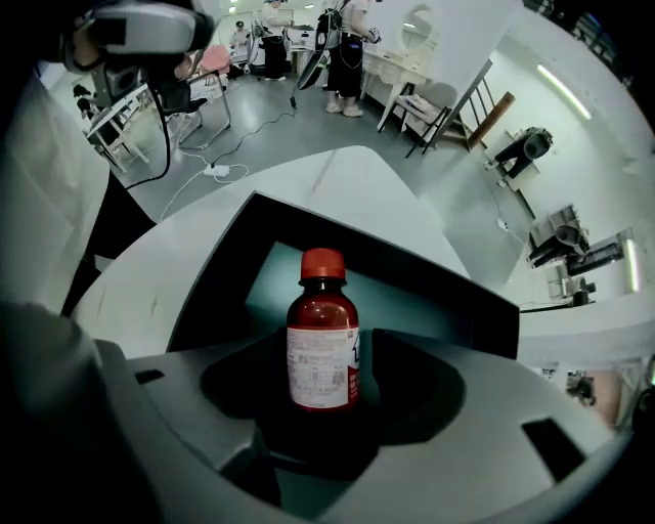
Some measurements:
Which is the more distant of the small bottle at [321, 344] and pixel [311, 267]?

Pixel [311, 267].

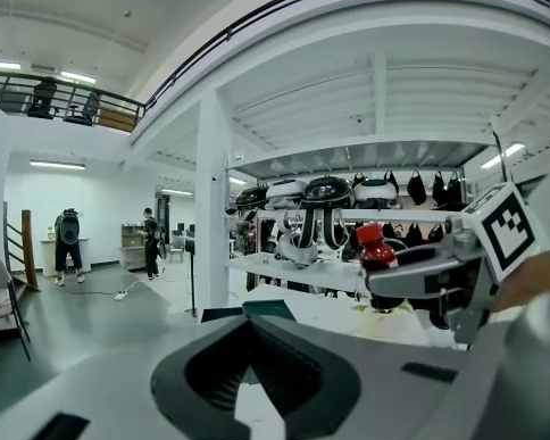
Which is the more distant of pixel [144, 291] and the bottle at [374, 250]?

Pixel [144, 291].

